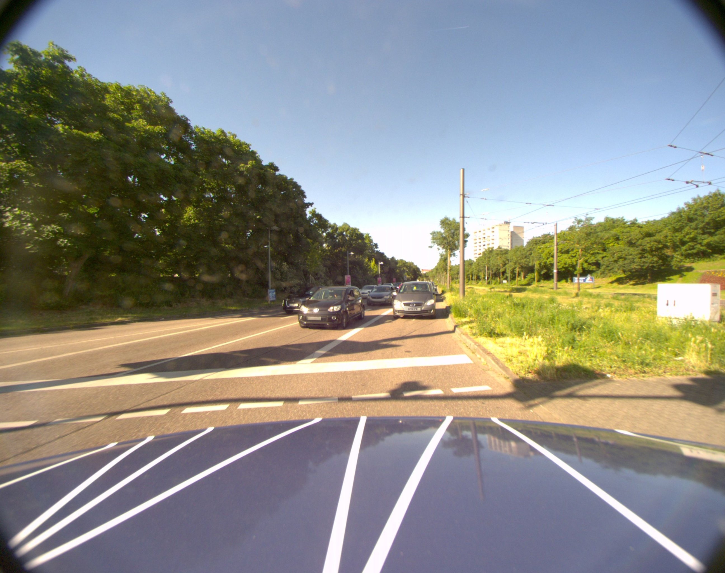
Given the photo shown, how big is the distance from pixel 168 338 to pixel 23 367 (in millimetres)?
3051

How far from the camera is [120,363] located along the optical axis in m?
5.66

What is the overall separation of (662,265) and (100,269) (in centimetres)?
6678

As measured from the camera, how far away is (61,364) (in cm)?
573

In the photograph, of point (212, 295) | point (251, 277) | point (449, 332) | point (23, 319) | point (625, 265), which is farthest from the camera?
point (625, 265)

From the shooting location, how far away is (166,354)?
634cm

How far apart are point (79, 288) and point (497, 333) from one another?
18.9m

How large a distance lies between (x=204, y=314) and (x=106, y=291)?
4805 mm

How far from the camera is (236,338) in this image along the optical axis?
8178 millimetres

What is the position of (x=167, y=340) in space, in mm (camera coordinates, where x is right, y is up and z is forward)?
(-6234, -1616, 8073)

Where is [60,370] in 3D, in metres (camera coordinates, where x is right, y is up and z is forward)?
(-6.33, -1.69, 5.32)

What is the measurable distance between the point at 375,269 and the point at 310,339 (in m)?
45.6

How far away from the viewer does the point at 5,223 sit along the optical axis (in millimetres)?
10198

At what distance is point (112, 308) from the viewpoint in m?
13.2

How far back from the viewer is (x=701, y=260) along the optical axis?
120 feet

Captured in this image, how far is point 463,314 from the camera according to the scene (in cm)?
968

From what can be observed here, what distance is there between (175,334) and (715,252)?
206ft

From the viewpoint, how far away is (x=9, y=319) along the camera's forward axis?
1041 cm

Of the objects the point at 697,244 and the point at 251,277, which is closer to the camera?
the point at 251,277

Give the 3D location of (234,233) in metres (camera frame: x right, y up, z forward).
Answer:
(-8.91, 3.85, 17.51)

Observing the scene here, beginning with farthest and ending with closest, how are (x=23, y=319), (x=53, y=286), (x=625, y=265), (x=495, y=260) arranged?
(x=495, y=260)
(x=625, y=265)
(x=53, y=286)
(x=23, y=319)

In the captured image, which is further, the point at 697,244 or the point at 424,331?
the point at 697,244

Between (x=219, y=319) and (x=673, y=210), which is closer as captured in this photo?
(x=219, y=319)
